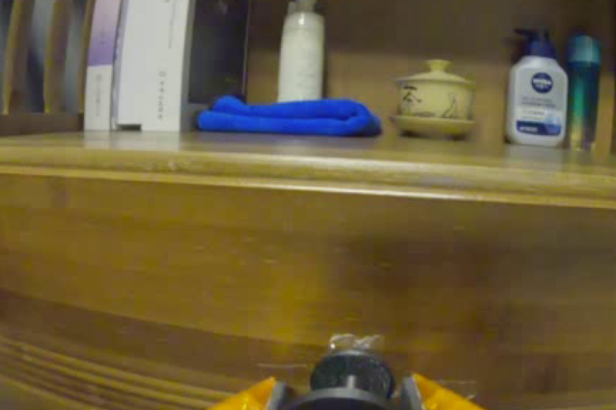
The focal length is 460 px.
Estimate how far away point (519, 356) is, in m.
0.141
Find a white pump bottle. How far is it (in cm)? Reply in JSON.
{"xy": [301, 40], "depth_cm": 42.5}
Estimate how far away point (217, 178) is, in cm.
14.2
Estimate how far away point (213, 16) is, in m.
0.370
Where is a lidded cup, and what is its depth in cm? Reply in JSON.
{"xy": [435, 97], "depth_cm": 39.4}
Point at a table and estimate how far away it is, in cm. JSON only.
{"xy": [368, 165], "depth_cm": 14.1}
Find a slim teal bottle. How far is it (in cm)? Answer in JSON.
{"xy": [582, 83], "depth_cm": 43.5}
